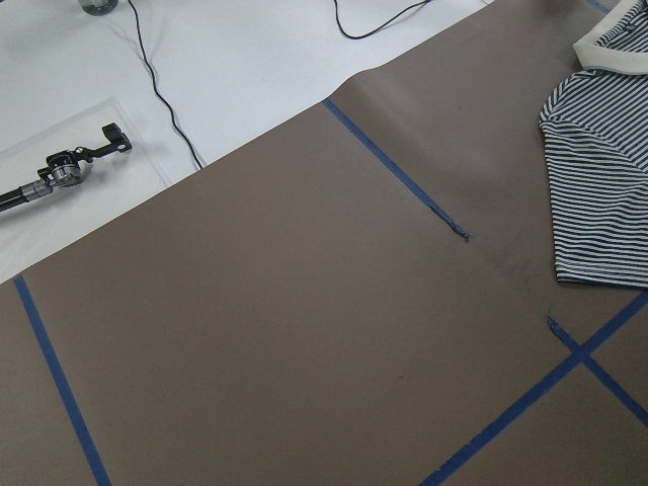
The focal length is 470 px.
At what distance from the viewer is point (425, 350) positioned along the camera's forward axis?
43.8 cm

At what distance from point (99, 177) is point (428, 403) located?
555 mm

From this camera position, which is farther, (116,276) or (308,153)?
(308,153)

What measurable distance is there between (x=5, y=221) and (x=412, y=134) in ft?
1.875

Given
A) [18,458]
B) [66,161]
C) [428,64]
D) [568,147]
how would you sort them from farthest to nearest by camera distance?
1. [66,161]
2. [428,64]
3. [568,147]
4. [18,458]

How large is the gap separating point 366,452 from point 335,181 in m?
0.283

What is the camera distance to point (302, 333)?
0.453 metres

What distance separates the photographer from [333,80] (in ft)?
2.486

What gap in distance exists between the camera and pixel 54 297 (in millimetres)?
487

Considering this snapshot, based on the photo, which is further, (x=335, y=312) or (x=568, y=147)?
(x=568, y=147)

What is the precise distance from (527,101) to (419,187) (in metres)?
0.187

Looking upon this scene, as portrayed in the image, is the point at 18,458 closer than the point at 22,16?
Yes

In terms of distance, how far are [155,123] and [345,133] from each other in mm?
339

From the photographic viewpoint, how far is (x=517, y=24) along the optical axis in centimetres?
63.7

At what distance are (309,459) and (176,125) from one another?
539 mm

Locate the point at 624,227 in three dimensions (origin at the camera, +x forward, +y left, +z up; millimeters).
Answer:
(483, -308, 19)

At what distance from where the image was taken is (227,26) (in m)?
0.832

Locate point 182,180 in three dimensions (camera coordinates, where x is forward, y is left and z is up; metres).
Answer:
(0.547, 0.164, 0.075)

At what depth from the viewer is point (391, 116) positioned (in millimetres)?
572

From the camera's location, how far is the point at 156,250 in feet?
1.659

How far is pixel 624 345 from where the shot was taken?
428 millimetres

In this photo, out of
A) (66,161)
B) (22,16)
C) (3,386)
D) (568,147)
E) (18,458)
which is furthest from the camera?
(22,16)

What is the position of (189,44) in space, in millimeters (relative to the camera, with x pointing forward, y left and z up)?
(816, 233, 350)
